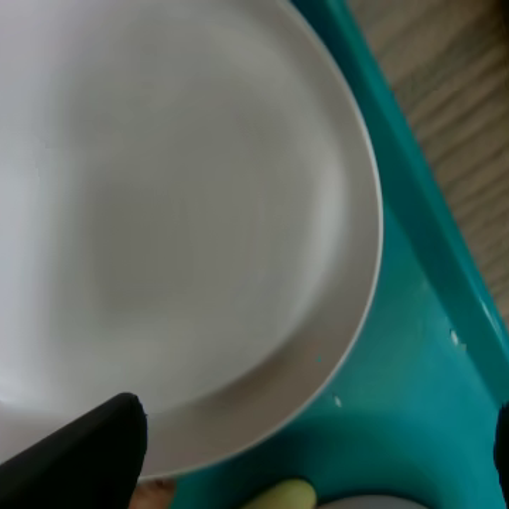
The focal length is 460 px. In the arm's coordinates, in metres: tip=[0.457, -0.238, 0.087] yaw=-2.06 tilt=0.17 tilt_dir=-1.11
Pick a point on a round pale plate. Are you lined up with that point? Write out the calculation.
Round pale plate: pixel (125, 195)
Where the gripper would land: (300, 288)
Error right in the image ≈ -0.059 m
Error up in the image ≈ 0.031 m
Image right, in the arm's axes = (cos(yaw), sin(yaw)) = (cos(-2.06), sin(-2.06)) = (-0.470, -0.883)
Image up, in the arm's axes = (-sin(yaw), cos(yaw)) = (0.883, -0.470)
Move = error right × image right + error up × image up = -0.059 × (-0.470, -0.883) + 0.031 × (0.883, -0.470) = (0.055, 0.038) m
Target = tip + move = (0.457, -0.238) + (0.055, 0.038) = (0.512, -0.200) m
Length of the move = √(0.055² + 0.038²) = 0.067 m
Lined up (within 0.02 m)? 0.067 ≥ 0.02, so no
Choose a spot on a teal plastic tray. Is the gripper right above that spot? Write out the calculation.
Teal plastic tray: pixel (392, 436)
Where the gripper would land: (300, 288)
Error right in the image ≈ 0.041 m
Error up in the image ≈ -0.080 m
Image right, in the arm's axes = (cos(yaw), sin(yaw)) = (cos(-2.06), sin(-2.06)) = (-0.470, -0.883)
Image up, in the arm's axes = (-sin(yaw), cos(yaw)) = (0.883, -0.470)
Move = error right × image right + error up × image up = 0.041 × (-0.470, -0.883) + (-0.080) × (0.883, -0.470) = (-0.090, 0.001) m
Target = tip + move = (0.457, -0.238) + (-0.090, 0.001) = (0.367, -0.237) m
Length of the move = √((-0.090)² + 0.001²) = 0.090 m
Lined up (within 0.02 m)? 0.090 ≥ 0.02, so no
